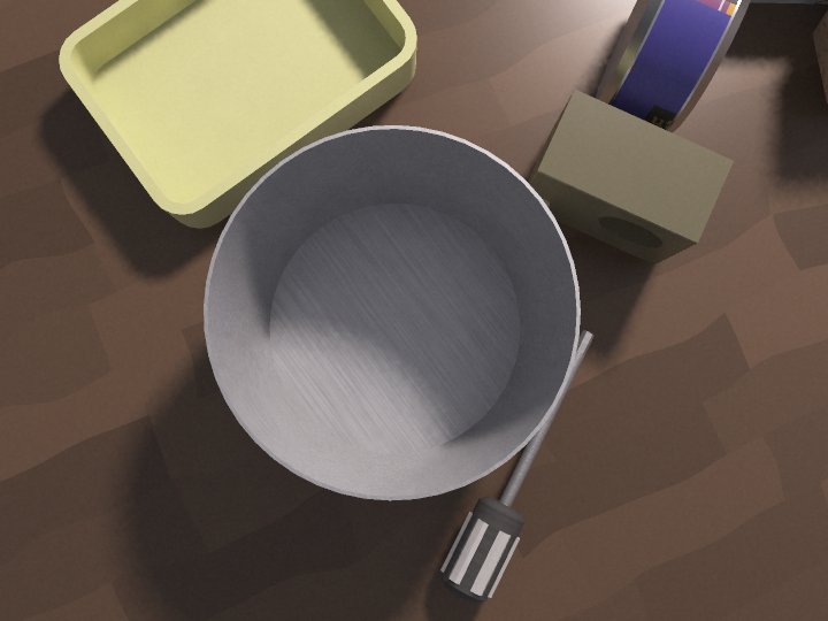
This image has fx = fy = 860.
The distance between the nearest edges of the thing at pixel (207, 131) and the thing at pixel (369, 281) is 25 mm.
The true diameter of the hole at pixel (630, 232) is 29 mm.
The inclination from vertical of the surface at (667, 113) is 20 degrees.
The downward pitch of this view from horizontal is 85 degrees.
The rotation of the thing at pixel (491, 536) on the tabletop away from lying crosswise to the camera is 63 degrees.
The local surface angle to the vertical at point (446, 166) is 5 degrees.
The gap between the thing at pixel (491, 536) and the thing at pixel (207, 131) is 140 mm.
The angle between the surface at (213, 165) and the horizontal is 0 degrees.
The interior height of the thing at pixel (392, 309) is 86 mm.
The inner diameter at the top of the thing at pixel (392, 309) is 131 mm.
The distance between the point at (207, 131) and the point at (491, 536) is 223 mm.
